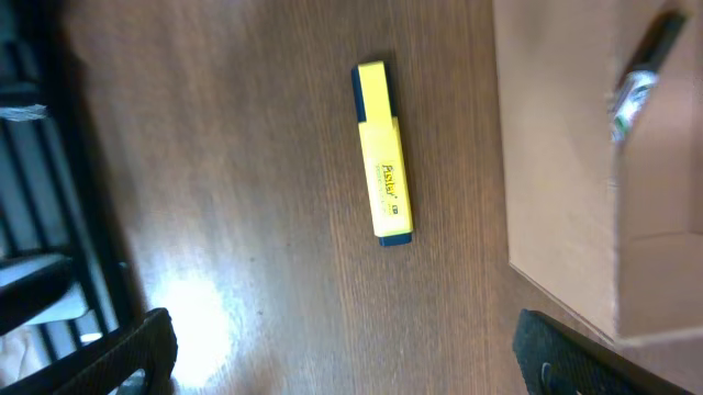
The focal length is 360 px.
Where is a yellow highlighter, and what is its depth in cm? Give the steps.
Position in the image: (377, 115)
Endpoints: (369, 62), (395, 245)
Size in the image = sqrt((395 - 369)^2 + (245 - 62)^2) = 185 px
Real size ≈ 11.6 cm
Distance = focal length * real size / size in the image = 360 * 11.6 / 185 = 22.6 cm
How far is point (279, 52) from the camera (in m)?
0.225
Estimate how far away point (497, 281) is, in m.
0.256
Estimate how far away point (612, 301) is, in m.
0.152
